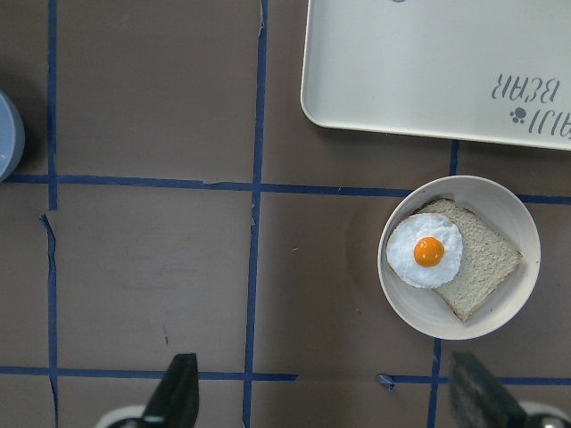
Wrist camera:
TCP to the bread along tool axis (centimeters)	34
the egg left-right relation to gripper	right
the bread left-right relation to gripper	right
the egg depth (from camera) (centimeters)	49
